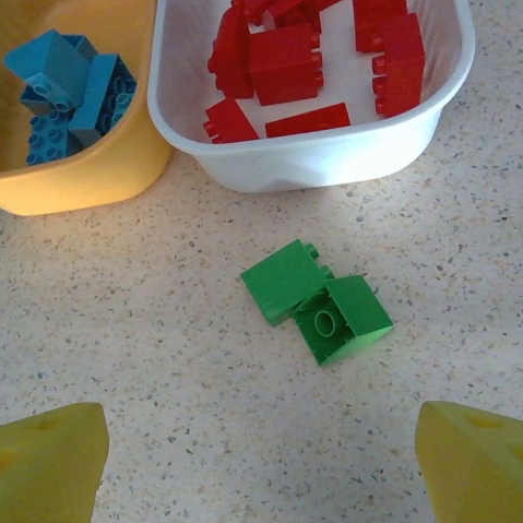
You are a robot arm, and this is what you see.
1. Turn this picture upside down. Is the light blue lego at 47,63 then on the left or right of the red lego at 333,116?
Right
2. Which direction should the red lego at 333,116 be nudged, right or left, to bring it sideways toward the light blue lego at 47,63 in the picture?
Left
